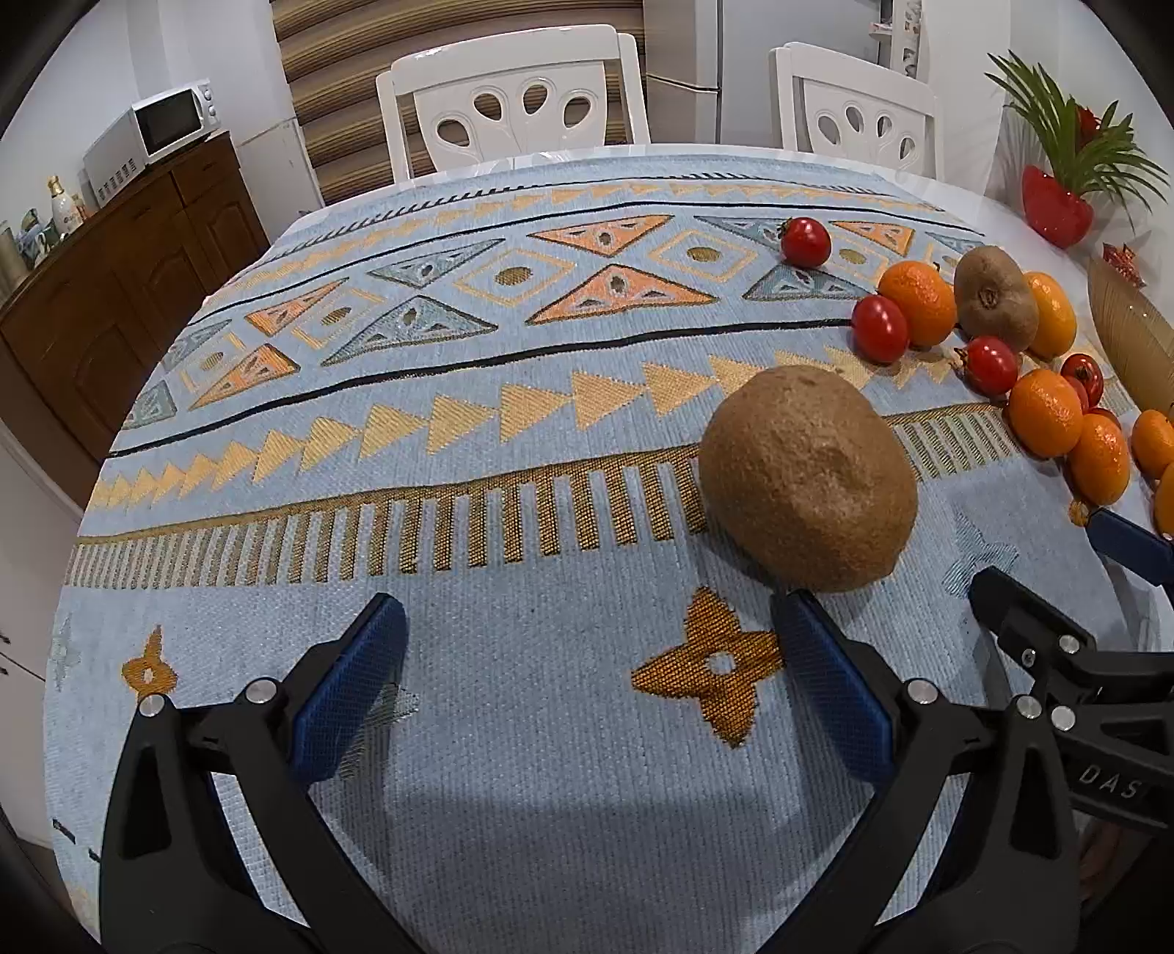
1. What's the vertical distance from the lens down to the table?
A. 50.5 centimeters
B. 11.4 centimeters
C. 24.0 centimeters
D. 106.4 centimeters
B
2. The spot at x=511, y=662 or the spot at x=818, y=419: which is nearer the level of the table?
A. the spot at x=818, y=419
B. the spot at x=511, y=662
B
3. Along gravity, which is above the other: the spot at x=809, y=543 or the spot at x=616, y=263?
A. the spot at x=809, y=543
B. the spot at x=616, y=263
A
